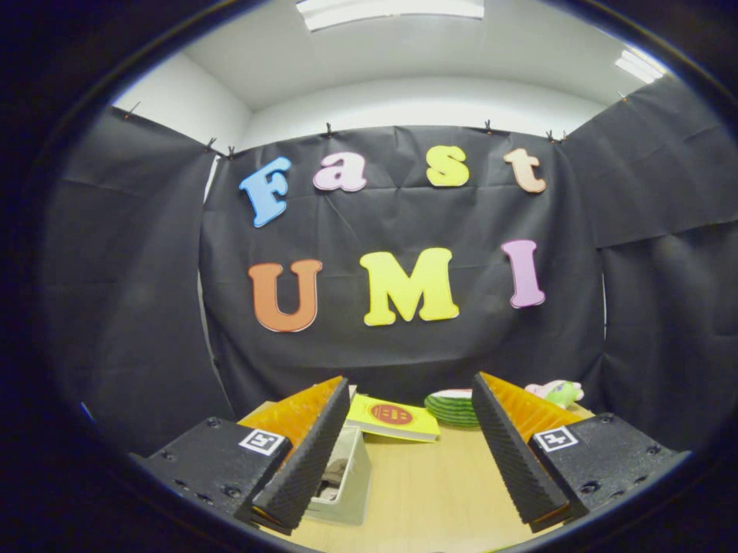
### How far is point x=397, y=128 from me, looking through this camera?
I'd estimate 1.041 m.

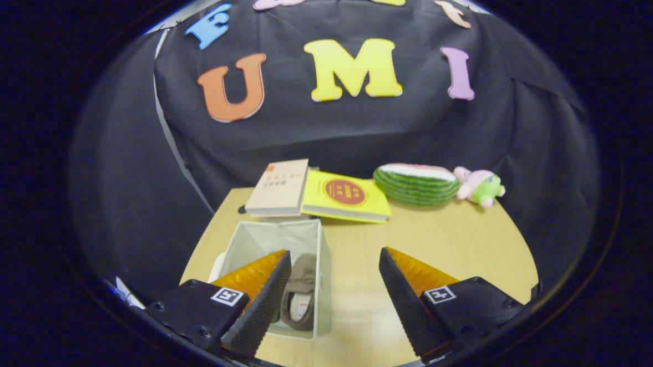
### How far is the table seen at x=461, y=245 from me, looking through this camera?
I'd estimate 0.396 m.

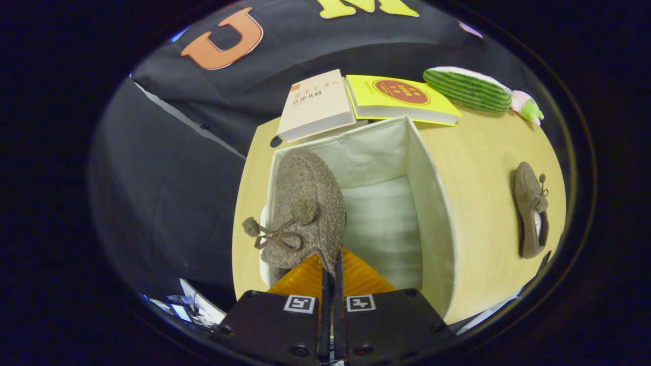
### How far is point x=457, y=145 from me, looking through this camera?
I'd estimate 0.296 m.

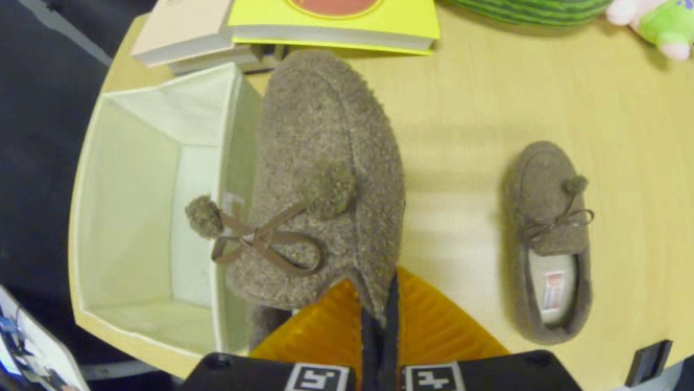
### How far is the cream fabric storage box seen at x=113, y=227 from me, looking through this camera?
I'd estimate 0.334 m.

